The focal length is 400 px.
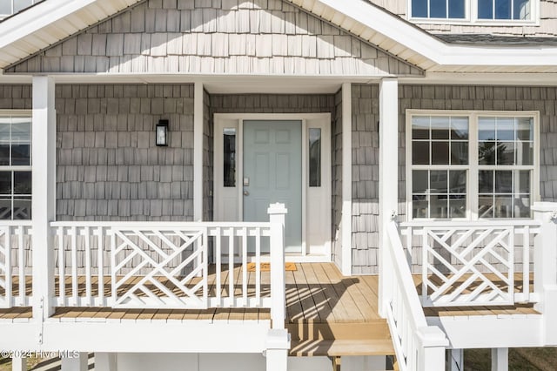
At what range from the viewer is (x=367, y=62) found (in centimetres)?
373

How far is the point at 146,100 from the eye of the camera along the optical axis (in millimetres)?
5012

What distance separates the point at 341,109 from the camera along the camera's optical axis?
5160mm

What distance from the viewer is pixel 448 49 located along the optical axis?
3590mm

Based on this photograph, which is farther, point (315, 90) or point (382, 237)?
point (315, 90)

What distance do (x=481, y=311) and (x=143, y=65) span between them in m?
3.81

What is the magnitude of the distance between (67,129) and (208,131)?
173 cm

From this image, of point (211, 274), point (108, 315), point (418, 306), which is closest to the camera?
point (418, 306)

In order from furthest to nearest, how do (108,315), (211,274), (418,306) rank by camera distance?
(211,274)
(108,315)
(418,306)

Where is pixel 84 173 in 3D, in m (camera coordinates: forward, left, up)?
(5.04, 2.41, 0.15)

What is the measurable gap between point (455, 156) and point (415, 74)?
190cm

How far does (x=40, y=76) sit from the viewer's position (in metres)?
3.62

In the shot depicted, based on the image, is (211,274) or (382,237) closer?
(382,237)

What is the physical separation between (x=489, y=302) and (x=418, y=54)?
232cm

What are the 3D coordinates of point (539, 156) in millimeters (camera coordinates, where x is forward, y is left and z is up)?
(5230, -3369, 377)

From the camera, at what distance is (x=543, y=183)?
5.24 metres

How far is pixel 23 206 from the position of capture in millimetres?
5098

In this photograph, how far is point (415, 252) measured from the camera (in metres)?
5.27

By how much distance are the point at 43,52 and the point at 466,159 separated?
490 cm

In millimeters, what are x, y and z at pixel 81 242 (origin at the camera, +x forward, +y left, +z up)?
(5027, 2449, -708)

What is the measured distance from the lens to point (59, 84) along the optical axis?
5016mm

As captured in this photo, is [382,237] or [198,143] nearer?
[382,237]

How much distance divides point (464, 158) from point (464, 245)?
113cm
